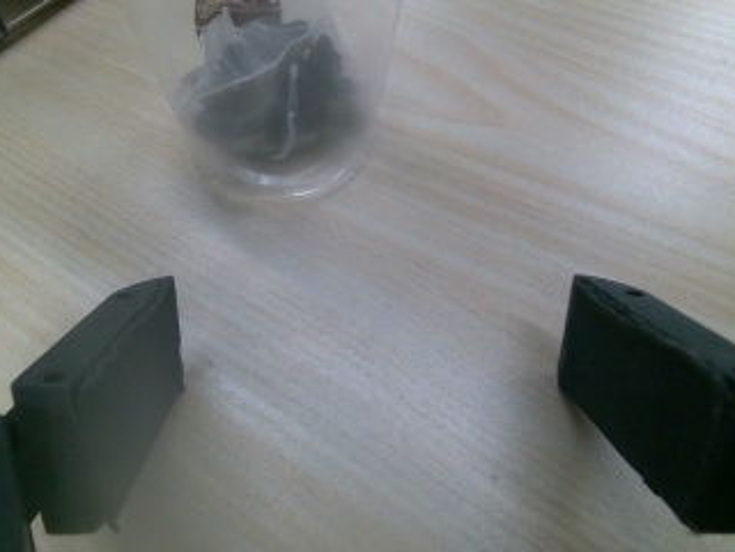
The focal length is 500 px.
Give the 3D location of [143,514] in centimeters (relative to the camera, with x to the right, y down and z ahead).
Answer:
(-4.2, 4.5, 9.0)

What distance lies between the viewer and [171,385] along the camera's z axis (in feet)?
0.300

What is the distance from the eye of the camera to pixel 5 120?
0.439 feet

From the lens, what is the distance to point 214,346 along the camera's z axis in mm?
107

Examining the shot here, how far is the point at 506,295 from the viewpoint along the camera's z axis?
0.387 feet

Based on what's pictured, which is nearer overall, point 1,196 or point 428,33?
point 1,196

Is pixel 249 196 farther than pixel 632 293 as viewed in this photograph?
Yes

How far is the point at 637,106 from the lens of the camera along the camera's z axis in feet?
0.493

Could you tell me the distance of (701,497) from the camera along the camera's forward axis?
66mm

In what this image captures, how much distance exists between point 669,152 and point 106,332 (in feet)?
0.480

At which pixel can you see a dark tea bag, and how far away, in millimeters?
[267,93], 100 millimeters

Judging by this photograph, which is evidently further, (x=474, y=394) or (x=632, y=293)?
(x=474, y=394)

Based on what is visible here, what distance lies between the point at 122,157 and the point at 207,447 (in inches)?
3.21

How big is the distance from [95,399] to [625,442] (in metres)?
0.076

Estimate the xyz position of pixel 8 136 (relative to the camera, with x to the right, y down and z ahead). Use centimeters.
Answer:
(-10.0, -3.9, 13.1)

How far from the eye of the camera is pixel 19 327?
0.345 ft

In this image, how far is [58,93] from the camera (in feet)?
0.459
